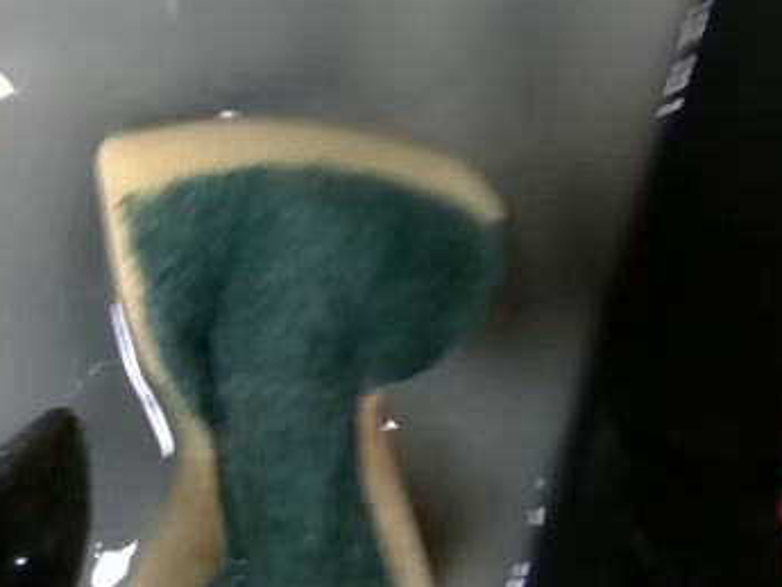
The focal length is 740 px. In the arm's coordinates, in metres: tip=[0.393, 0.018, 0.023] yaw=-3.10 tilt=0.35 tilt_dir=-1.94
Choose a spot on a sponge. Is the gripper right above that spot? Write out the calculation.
Sponge: at (307, 234)
Going straight down, the gripper lands at: (309, 361)
Gap right in the image ≈ -0.004 m
Gap up in the image ≈ 0.029 m
Image right, in the arm's axes = (cos(yaw), sin(yaw)) = (cos(-3.10), sin(-3.10)) = (-0.999, -0.042)
Image up, in the arm's axes = (-sin(yaw), cos(yaw)) = (0.042, -0.999)
Move = gap right × image right + gap up × image up = -0.004 × (-0.999, -0.042) + 0.029 × (0.042, -0.999) = (0.005, -0.029) m
Target = tip + move = (0.393, 0.018) + (0.005, -0.029) = (0.398, -0.011) m
Length of the move = √(0.005² + (-0.029)²) = 0.029 m
Lined up (within 0.02 m)? 0.029 ≥ 0.02, so no
